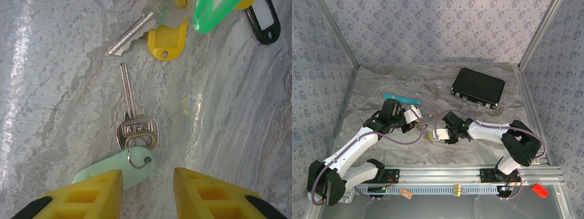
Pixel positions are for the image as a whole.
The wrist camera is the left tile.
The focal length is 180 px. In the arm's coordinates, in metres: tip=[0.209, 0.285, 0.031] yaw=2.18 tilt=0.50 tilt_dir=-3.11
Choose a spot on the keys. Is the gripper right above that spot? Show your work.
Keys: pixel (135, 123)
Going straight down, the gripper lands at: (143, 169)
Offset right in the picture ≈ -0.003 m
Offset up in the picture ≈ 0.028 m
Picture right, in the arm's axes = (cos(yaw), sin(yaw)) = (cos(2.18), sin(2.18)) = (-0.572, 0.820)
Picture up, in the arm's axes = (-sin(yaw), cos(yaw)) = (-0.820, -0.572)
Move = offset right * picture right + offset up * picture up = -0.003 * (-0.572, 0.820) + 0.028 * (-0.820, -0.572) = (-0.021, -0.018) m
Target = tip + move = (0.209, 0.285) + (-0.021, -0.018) = (0.188, 0.267) m
Distance to move = sqrt((-0.021)^2 + (-0.018)^2) = 0.028 m
Lined up (within 0.02 m)? 0.028 >= 0.02, so no
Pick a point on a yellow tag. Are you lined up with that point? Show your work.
Yellow tag: pixel (166, 41)
Going straight down, the gripper lands at: (143, 169)
Offset right in the picture ≈ 0.015 m
Offset up in the picture ≈ 0.075 m
Picture right, in the arm's axes = (cos(yaw), sin(yaw)) = (cos(2.18), sin(2.18)) = (-0.572, 0.820)
Picture up, in the arm's axes = (-sin(yaw), cos(yaw)) = (-0.820, -0.572)
Move = offset right * picture right + offset up * picture up = 0.015 * (-0.572, 0.820) + 0.075 * (-0.820, -0.572) = (-0.070, -0.031) m
Target = tip + move = (0.209, 0.285) + (-0.070, -0.031) = (0.139, 0.254) m
Distance to move = sqrt((-0.070)^2 + (-0.031)^2) = 0.077 m
Lined up (within 0.02 m)? 0.077 >= 0.02, so no
